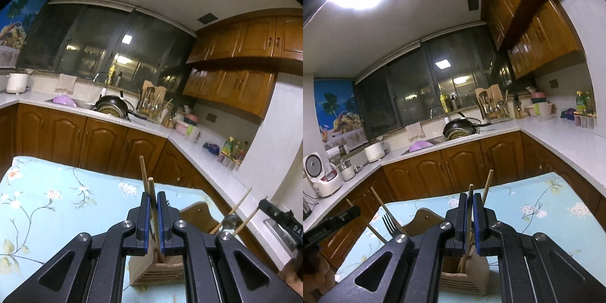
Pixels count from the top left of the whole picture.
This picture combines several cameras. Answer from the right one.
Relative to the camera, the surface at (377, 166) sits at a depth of 134.8 cm.
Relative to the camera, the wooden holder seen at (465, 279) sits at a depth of 13.6 cm.
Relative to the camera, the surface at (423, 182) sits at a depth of 139.1 cm.
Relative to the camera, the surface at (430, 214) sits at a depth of 19.5 cm.
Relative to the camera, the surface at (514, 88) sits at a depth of 159.1 cm.
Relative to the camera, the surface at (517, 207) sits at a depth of 36.1 cm.
